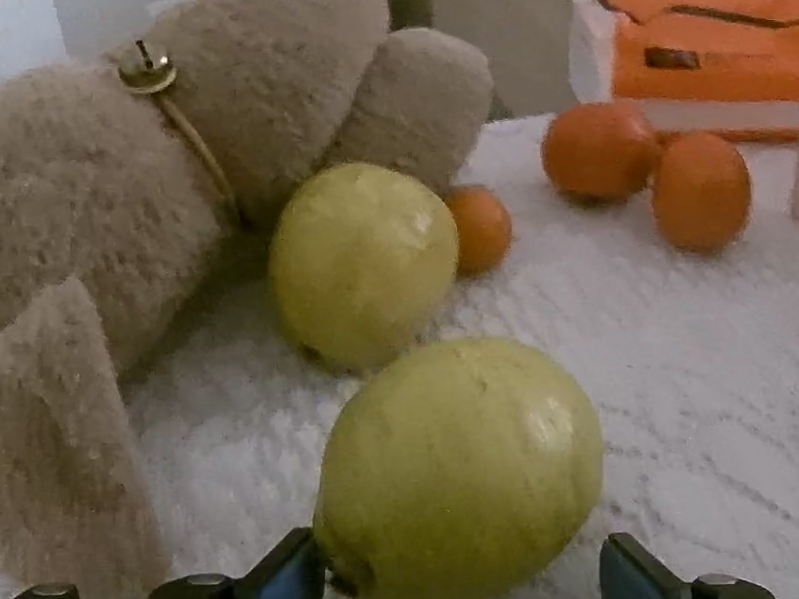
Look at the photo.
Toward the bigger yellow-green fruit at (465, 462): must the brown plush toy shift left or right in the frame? right
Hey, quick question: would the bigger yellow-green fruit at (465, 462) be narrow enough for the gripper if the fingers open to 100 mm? yes
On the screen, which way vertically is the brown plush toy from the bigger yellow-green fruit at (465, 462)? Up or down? up
